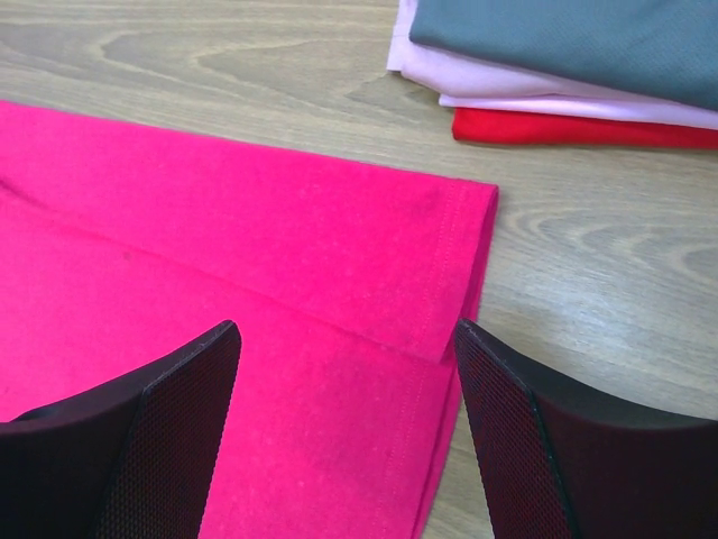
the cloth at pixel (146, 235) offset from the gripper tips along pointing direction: 5.8 inches
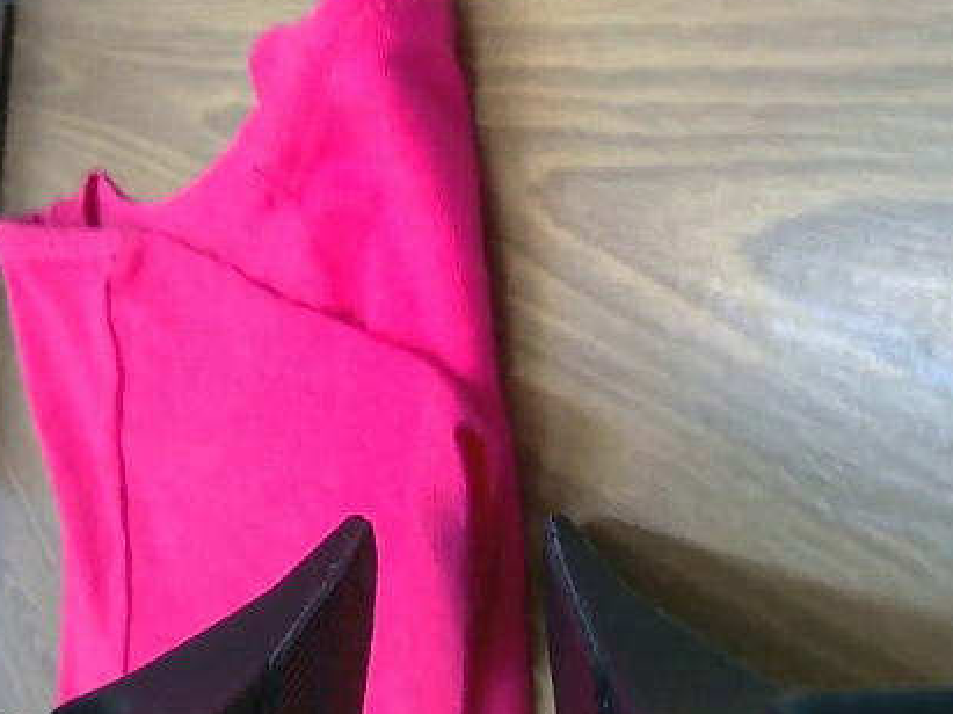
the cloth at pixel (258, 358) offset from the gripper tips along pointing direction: 2.7 inches
